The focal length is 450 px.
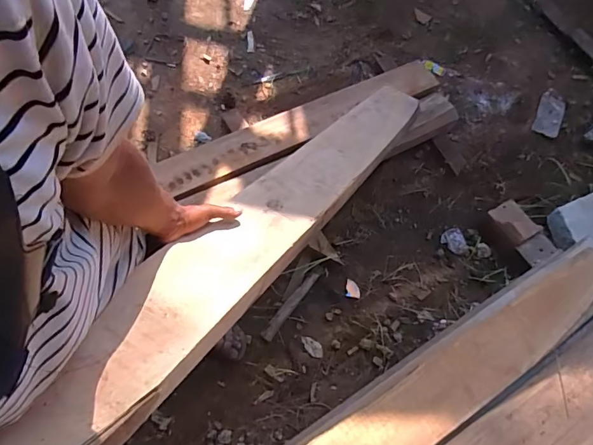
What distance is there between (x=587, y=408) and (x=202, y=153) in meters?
1.233

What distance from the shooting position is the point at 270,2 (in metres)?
1.915

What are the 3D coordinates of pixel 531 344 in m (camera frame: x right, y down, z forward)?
(0.558, 0.291, 1.068)

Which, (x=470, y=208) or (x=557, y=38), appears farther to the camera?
(x=557, y=38)

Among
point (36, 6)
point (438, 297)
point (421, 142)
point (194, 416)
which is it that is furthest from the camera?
point (421, 142)

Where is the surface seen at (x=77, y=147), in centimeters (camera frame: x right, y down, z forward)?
(-13.3, -4.5, 27.3)

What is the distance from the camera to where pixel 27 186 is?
0.227 metres

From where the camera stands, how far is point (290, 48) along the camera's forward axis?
5.872 feet

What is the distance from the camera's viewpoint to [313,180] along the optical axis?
919mm

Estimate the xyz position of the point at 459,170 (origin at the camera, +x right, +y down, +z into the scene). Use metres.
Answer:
(0.581, -0.187, 1.597)

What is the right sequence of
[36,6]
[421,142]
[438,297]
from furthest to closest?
[421,142] → [438,297] → [36,6]

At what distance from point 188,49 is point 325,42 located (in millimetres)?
551

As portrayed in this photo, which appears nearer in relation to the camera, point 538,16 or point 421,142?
point 421,142

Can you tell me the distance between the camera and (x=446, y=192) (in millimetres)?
1571

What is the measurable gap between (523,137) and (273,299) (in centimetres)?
110.8

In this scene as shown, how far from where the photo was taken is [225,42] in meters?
1.785

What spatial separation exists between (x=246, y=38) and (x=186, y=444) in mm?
1483

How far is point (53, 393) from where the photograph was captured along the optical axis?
0.485 meters

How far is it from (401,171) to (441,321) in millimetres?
538

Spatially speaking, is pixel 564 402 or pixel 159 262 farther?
pixel 564 402

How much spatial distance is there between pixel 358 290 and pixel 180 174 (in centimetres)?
67.2

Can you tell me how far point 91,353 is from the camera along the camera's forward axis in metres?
0.533

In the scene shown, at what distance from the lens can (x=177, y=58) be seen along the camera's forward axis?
180.3 cm
